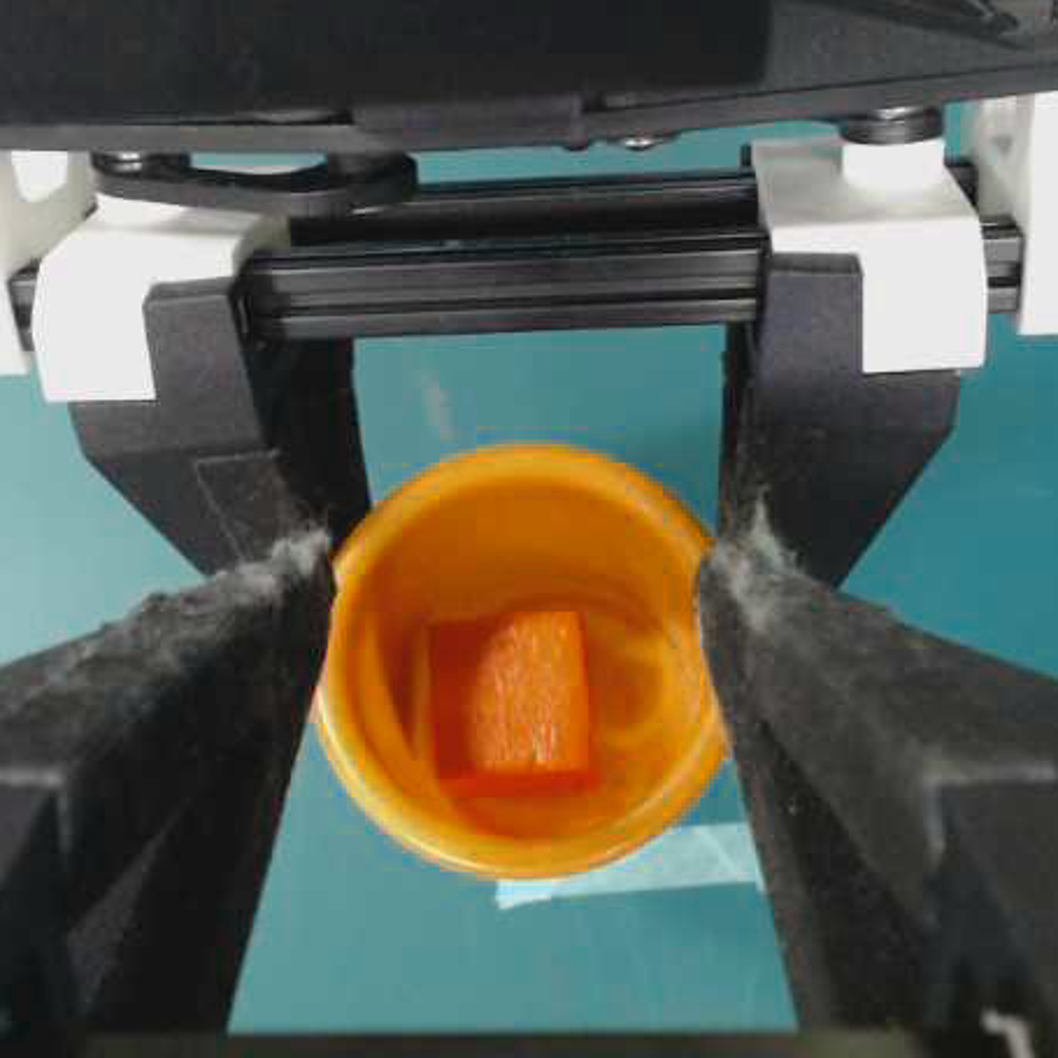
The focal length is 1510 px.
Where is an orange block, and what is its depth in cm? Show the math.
Pixel: (512, 715)
Edge pixels: (502, 615), (517, 794)
Size in pixels = √((517 − 502)² + (794 − 615)²) = 180 px
True size ≈ 2.0 cm
Distance from the camera = focal length × true size / size in pixels = 1510 × 2.0 / 180 = 16.8 cm
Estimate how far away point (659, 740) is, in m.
0.17
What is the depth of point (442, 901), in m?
0.28
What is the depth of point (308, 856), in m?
0.29
